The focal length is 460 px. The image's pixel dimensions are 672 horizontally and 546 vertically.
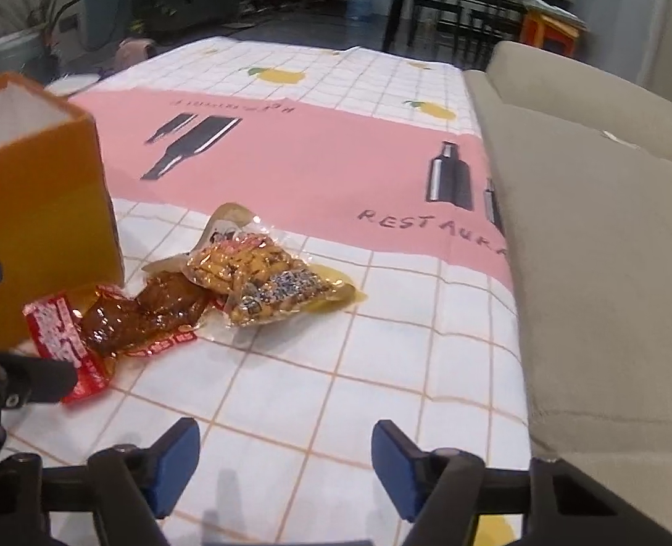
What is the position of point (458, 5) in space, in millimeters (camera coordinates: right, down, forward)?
(1063, -2238, 3298)

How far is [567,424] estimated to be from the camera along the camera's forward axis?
0.25 meters

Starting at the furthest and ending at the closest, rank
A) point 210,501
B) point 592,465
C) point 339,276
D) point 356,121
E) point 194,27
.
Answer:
point 194,27
point 356,121
point 339,276
point 592,465
point 210,501

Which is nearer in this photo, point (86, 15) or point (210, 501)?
point (210, 501)

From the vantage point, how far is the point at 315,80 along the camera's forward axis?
2.248ft

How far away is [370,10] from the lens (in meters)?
4.37

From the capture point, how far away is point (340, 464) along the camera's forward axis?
0.20 meters

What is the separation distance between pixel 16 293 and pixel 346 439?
19.1 cm

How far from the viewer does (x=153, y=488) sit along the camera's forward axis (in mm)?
83

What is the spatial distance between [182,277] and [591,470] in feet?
0.88

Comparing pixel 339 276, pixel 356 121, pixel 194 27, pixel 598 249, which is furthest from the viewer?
pixel 194 27

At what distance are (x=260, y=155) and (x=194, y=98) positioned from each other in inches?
8.64

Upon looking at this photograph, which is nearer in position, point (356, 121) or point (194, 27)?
point (356, 121)

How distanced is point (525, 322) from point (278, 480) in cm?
20.6

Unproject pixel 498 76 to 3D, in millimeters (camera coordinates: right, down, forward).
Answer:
(364, -439, 917)

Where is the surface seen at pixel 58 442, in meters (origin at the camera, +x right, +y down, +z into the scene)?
(-0.133, 0.079, 0.183)

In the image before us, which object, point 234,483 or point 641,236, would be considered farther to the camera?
point 641,236

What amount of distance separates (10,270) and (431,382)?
23.2 centimetres

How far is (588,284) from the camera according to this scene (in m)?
0.35

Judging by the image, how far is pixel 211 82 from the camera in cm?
64.0

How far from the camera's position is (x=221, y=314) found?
0.26 meters

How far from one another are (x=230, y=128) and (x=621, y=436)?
47.4cm

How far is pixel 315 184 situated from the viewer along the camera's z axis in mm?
403
